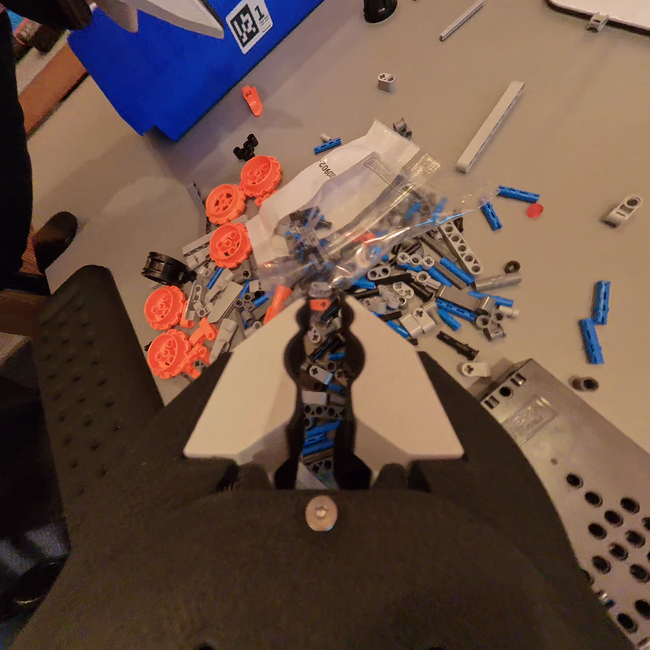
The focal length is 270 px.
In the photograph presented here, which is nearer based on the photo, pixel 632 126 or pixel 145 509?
pixel 145 509

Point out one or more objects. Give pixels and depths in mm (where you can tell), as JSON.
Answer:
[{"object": "clear bag", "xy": [351, 225]}, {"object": "orange wheels", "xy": [230, 244], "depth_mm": 227}]

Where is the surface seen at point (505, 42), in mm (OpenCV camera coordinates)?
(135, -211, 204)

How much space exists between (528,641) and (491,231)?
18.9cm

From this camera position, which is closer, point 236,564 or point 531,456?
point 236,564

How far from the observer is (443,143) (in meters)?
0.200

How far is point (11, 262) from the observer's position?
11.02 inches

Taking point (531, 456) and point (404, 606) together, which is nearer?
point (404, 606)

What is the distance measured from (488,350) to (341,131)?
212 millimetres

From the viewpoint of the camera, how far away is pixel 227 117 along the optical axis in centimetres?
28.7

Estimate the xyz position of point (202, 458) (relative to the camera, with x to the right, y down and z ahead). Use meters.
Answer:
(-0.028, 0.030, 0.062)

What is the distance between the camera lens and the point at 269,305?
0.680 feet

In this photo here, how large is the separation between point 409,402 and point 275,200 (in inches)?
7.52

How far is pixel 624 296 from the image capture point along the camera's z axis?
144 millimetres

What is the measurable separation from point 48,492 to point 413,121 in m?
0.414

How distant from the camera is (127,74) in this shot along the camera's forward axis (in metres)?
0.239

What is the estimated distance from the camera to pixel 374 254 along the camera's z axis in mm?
186

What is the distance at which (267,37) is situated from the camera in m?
0.279
